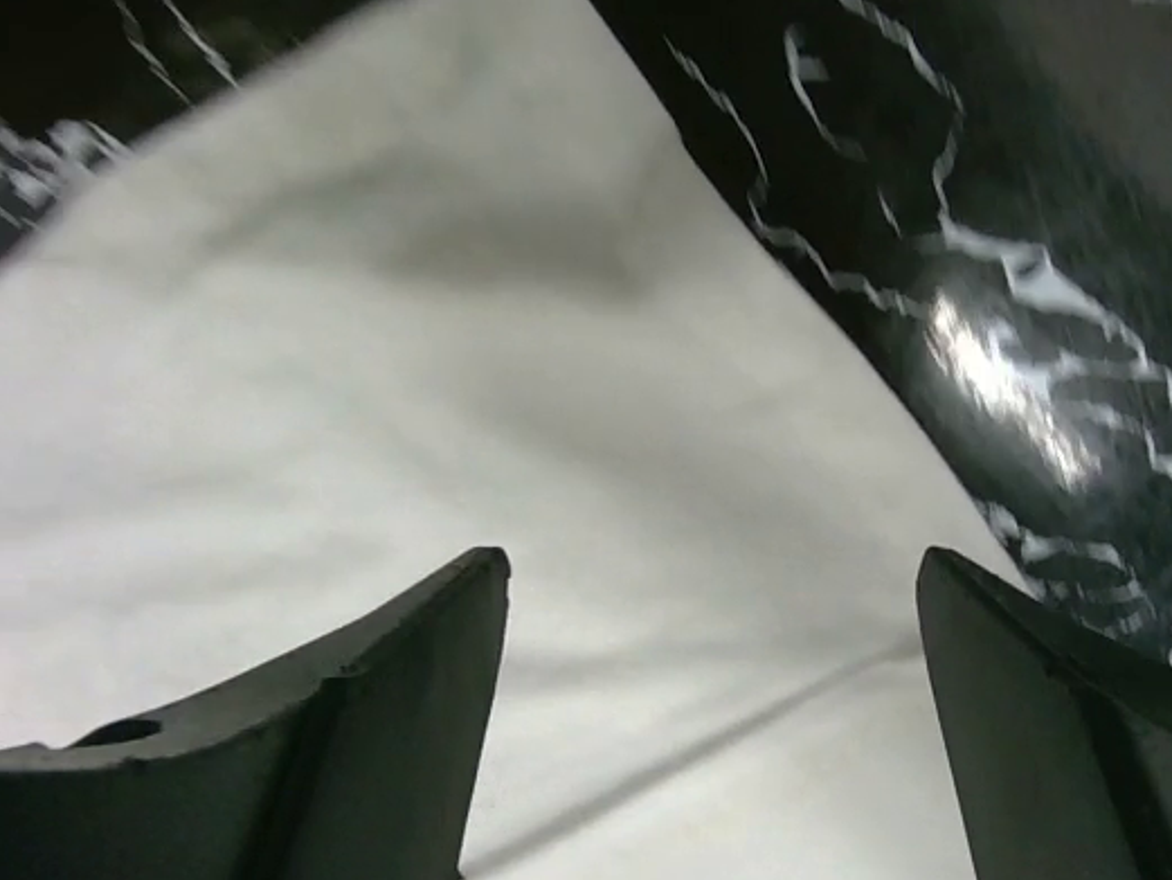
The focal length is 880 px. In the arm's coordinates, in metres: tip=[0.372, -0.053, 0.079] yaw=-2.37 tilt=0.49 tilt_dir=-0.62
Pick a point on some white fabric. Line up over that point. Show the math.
White fabric: pixel (424, 302)
Going straight down, the gripper lands at: (739, 427)
Offset right in the picture: about -0.075 m
Offset up in the picture: about 0.030 m
Picture right, in the arm's axes = (cos(yaw), sin(yaw)) = (cos(-2.37), sin(-2.37)) = (-0.717, -0.697)
Picture up, in the arm's axes = (-sin(yaw), cos(yaw)) = (0.697, -0.717)
Move = offset right * picture right + offset up * picture up = -0.075 * (-0.717, -0.697) + 0.030 * (0.697, -0.717) = (0.075, 0.031) m
New position = tip + move = (0.372, -0.053) + (0.075, 0.031) = (0.447, -0.022) m
Length of the move = sqrt(0.075^2 + 0.031^2) = 0.081 m
Lined up already (within 0.02 m)? 0.081 >= 0.02, so no
